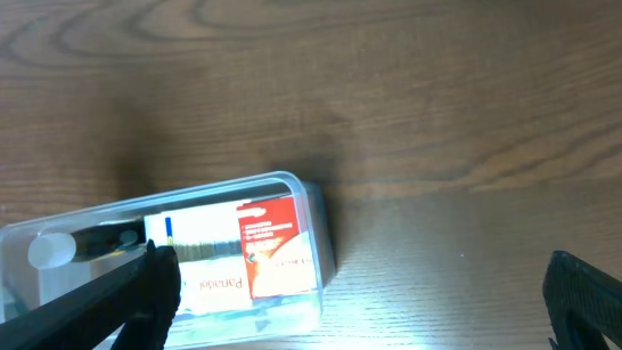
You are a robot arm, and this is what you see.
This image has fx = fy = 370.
In the plane at right angles to the fingers, the tool must move to align with the container at (277, 311) by 8.1 cm to the left and 21.9 cm down.
The gripper's remaining advance to be level with the container at (277, 311) is 17.9 cm.
